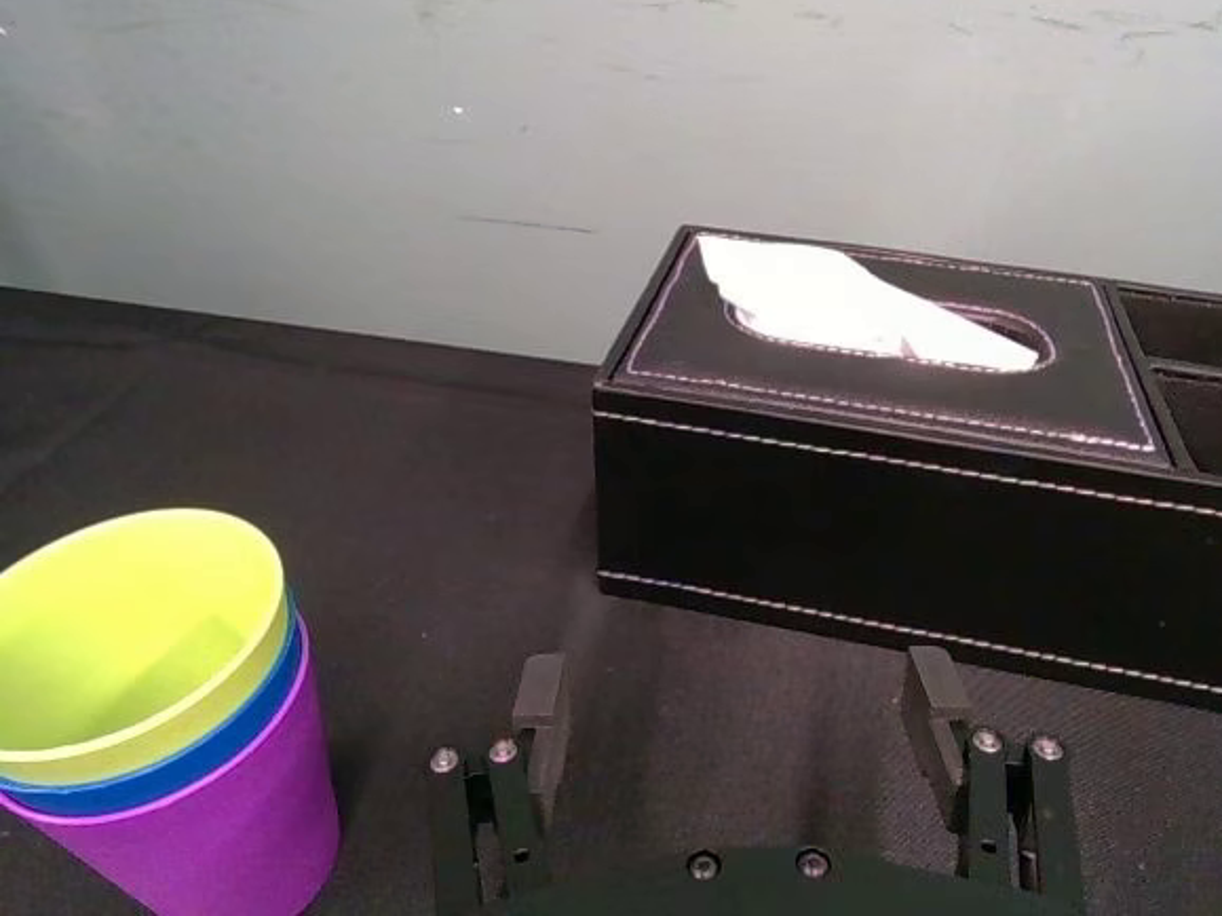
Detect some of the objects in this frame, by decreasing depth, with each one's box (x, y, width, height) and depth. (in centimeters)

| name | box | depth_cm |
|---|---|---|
| white tissue | [699, 234, 339, 137] | 28.4 |
| yellow plastic cup | [0, 509, 287, 276] | 20.4 |
| purple plastic cup | [0, 618, 340, 298] | 18.6 |
| blue plastic cup | [0, 597, 302, 220] | 15.9 |

